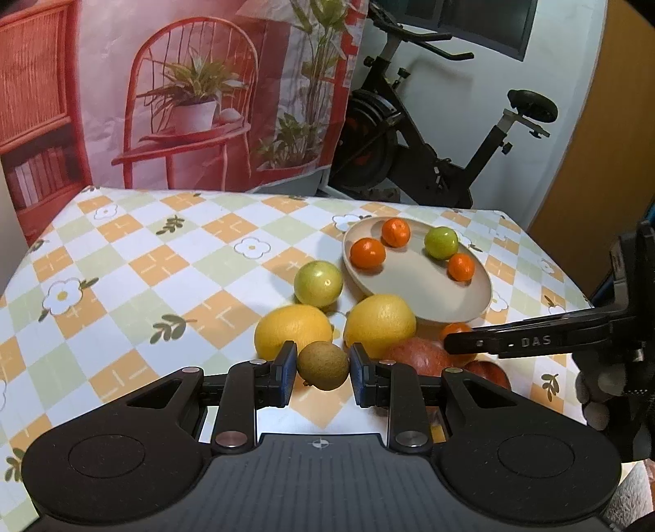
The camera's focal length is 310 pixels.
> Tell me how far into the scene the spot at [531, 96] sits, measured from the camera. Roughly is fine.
About 0.72 m
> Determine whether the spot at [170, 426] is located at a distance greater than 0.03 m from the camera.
Yes
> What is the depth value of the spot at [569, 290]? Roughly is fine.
About 0.43 m
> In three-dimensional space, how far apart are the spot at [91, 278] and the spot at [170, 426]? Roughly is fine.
About 0.32 m
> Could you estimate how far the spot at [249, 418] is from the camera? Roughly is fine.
About 0.07 m
